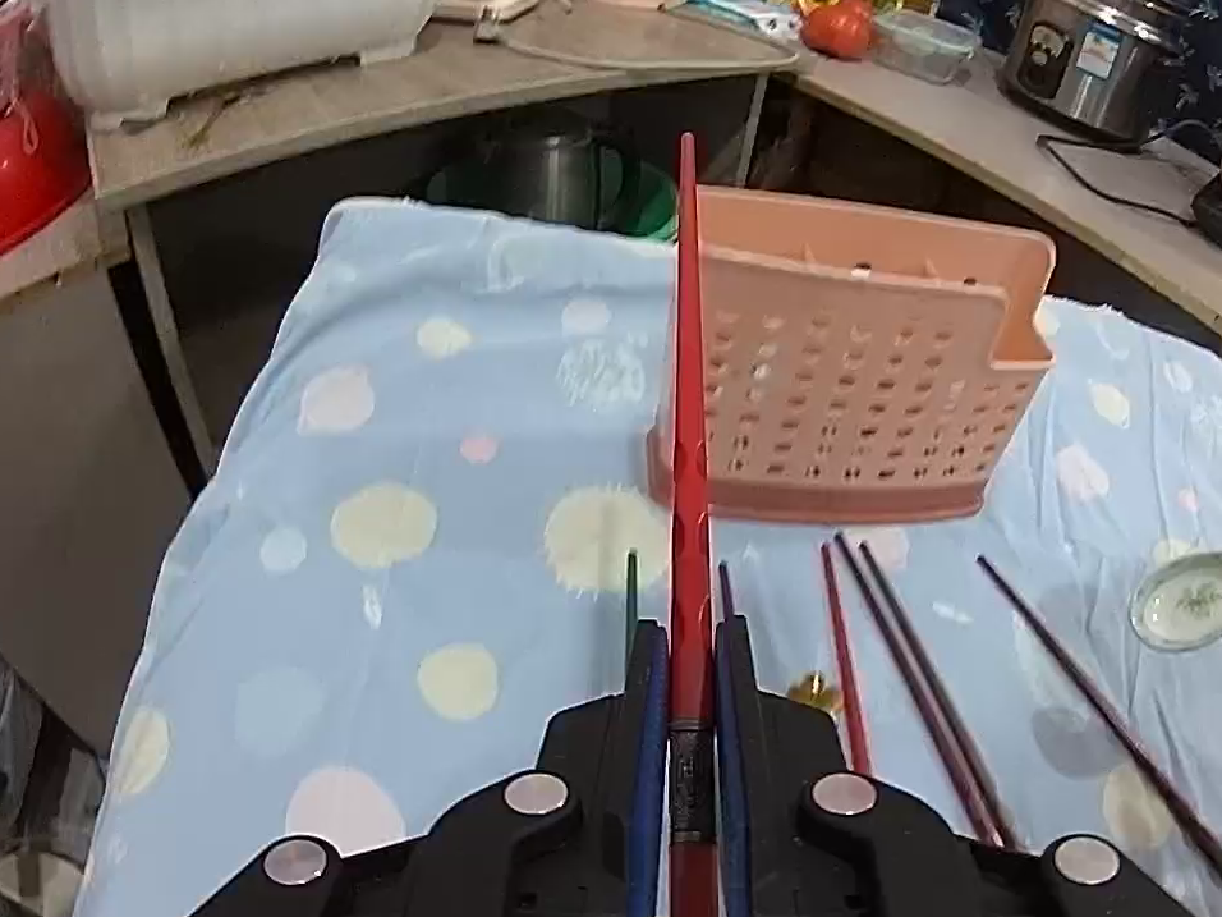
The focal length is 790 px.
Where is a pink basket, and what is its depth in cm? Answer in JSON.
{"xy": [876, 353], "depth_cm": 33.2}
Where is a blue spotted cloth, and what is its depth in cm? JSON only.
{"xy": [393, 578], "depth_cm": 33.4}
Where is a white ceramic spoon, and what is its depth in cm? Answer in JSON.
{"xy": [1195, 601], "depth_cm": 24.8}
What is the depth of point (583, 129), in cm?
91.0
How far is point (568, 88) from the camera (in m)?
0.695
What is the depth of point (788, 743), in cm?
8.3
